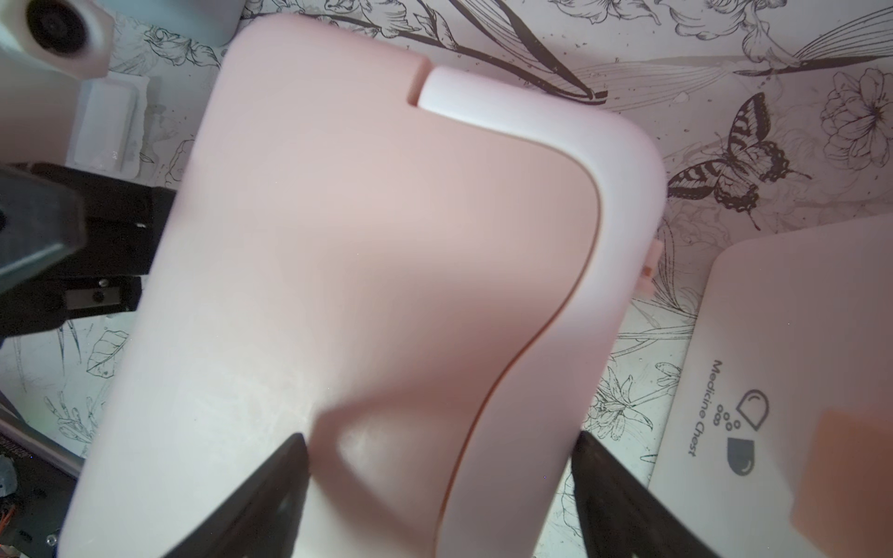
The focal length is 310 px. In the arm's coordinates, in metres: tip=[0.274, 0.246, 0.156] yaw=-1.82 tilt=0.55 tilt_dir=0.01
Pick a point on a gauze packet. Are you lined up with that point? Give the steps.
Gauze packet: pixel (108, 125)
Where the gripper would land: (440, 452)
Offset right in the image ≈ -0.338 m
Offset up in the image ≈ 0.190 m
Image right, in the arm's axes = (cos(yaw), sin(yaw)) = (cos(-1.82), sin(-1.82)) = (-0.247, -0.969)
Image up, in the arm's axes = (-sin(yaw), cos(yaw)) = (0.969, -0.247)
Move = offset right * image right + offset up * image up = -0.338 * (-0.247, -0.969) + 0.190 * (0.969, -0.247) = (0.268, 0.281) m
Target = tip + move = (0.274, 0.246) + (0.268, 0.281) = (0.542, 0.527) m
Distance to move = sqrt(0.268^2 + 0.281^2) = 0.388 m
Lined up (within 0.02 m)? 0.388 >= 0.02, so no
